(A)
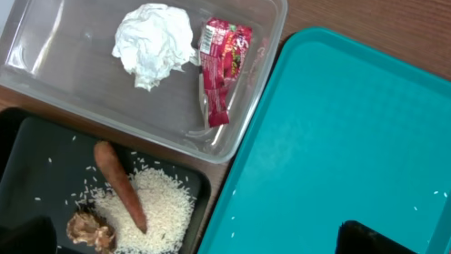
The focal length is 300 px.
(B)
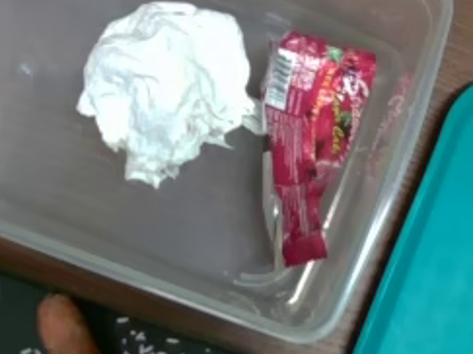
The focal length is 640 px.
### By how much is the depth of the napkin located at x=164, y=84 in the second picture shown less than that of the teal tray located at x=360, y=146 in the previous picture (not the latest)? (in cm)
6.5

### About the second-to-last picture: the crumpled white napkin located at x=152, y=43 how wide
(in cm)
9.2

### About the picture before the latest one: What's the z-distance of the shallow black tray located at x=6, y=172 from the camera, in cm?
38.1

